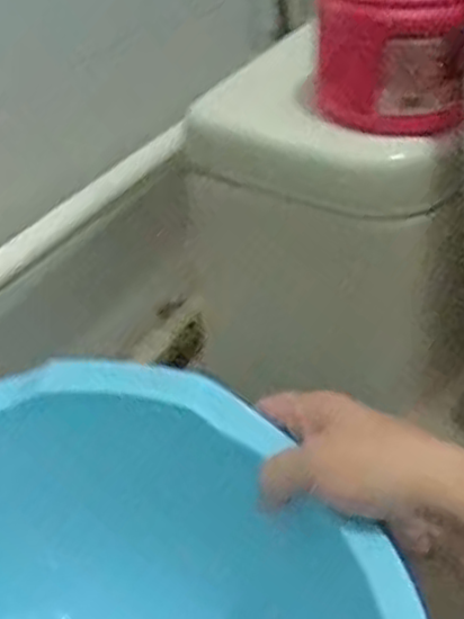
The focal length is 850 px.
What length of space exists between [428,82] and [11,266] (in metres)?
0.315

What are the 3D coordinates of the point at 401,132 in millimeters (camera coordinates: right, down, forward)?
(103, -108, 511)

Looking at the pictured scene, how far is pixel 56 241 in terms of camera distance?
61.4 centimetres

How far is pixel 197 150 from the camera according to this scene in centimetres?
56.3

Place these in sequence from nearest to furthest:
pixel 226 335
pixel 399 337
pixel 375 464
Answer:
1. pixel 375 464
2. pixel 399 337
3. pixel 226 335

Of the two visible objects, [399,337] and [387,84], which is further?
[399,337]

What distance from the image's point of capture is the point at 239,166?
21.78 inches

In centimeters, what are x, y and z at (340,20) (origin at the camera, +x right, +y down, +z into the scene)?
(6.4, -17.1, 49.5)

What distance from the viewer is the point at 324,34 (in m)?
0.510

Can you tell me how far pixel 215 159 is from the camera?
1.836ft

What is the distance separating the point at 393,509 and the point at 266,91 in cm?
27.2

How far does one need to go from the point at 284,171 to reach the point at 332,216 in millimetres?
42

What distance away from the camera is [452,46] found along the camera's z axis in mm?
469

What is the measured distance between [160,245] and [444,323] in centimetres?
20.9

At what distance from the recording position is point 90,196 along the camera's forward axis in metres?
0.603

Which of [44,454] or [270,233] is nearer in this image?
[44,454]

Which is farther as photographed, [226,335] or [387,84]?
[226,335]

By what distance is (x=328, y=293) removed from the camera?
22.65 inches

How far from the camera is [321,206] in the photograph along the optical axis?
1.757 feet

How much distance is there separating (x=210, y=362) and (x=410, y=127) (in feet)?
0.797

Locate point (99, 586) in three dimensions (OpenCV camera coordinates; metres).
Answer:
(-0.076, 0.159, 0.500)

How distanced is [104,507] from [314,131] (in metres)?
0.258

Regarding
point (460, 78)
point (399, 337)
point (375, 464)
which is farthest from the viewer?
point (399, 337)
